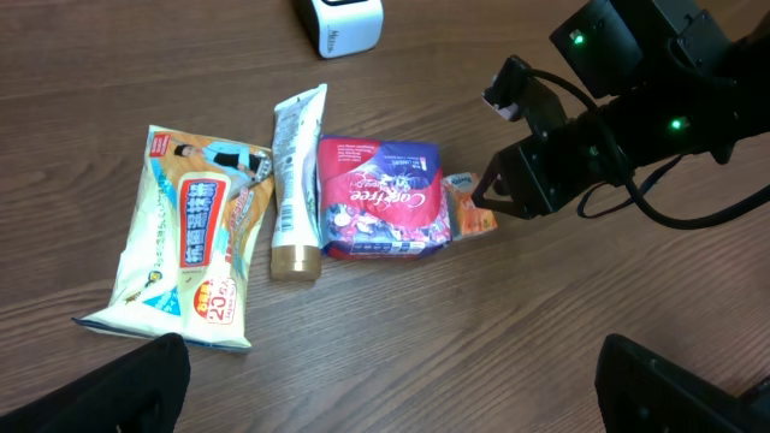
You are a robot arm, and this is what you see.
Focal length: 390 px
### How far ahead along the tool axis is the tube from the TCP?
230 mm

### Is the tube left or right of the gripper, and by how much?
82 mm left

